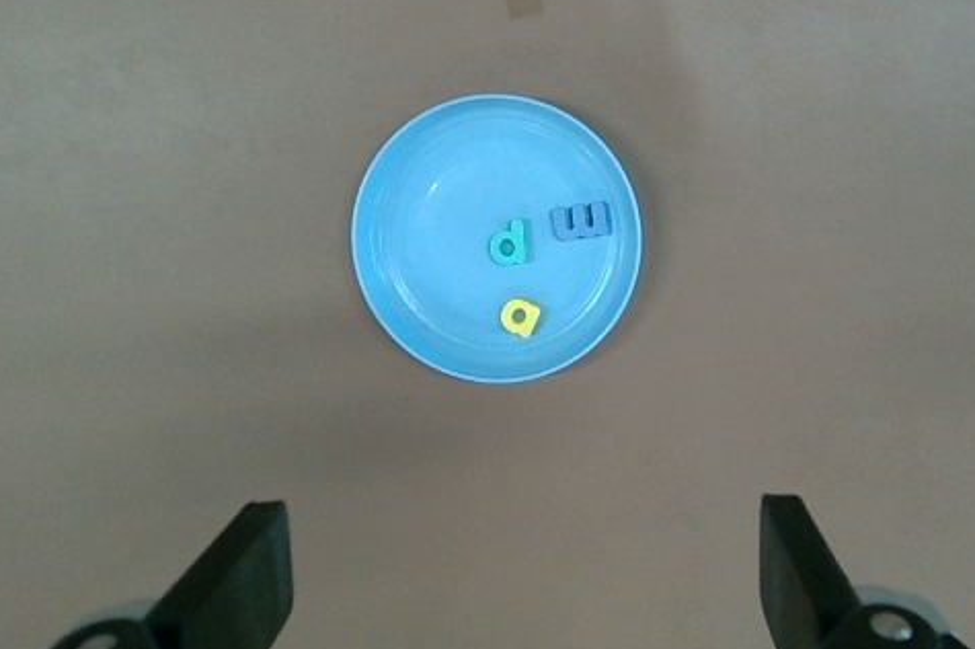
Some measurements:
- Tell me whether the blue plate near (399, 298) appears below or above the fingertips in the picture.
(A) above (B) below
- A
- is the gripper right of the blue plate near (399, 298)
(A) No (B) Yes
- B
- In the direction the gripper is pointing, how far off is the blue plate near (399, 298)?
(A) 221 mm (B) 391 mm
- B
